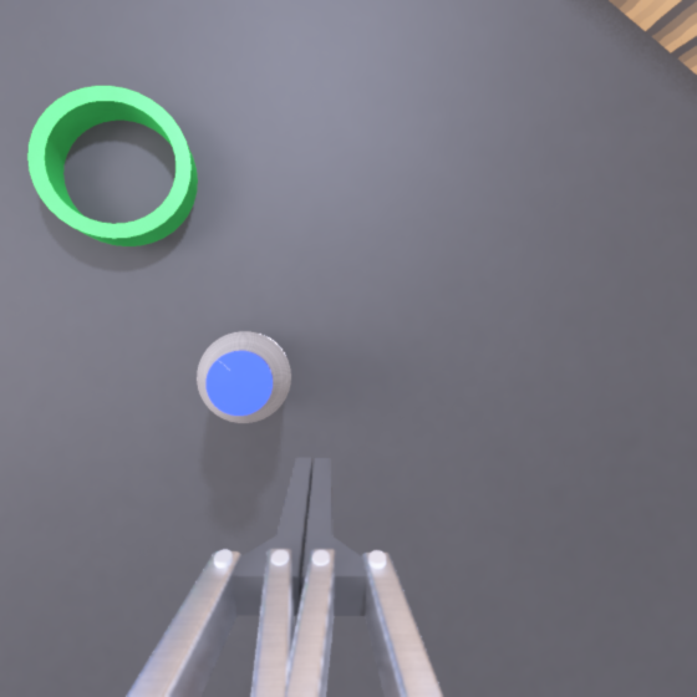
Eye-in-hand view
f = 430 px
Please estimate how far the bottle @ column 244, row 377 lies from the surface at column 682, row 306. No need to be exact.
Roughly 376 millimeters.
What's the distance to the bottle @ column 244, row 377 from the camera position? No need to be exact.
Roughly 197 millimeters.
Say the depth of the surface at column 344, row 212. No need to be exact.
Roughly 314 millimeters.
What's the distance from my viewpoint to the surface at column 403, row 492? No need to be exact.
Roughly 325 millimeters.
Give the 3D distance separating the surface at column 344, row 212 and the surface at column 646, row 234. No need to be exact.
Roughly 256 millimeters.
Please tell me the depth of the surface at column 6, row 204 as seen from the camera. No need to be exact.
Roughly 277 millimeters.
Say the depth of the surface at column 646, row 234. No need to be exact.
Roughly 357 millimeters.
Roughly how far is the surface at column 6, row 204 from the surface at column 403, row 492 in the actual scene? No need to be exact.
Roughly 336 millimeters.
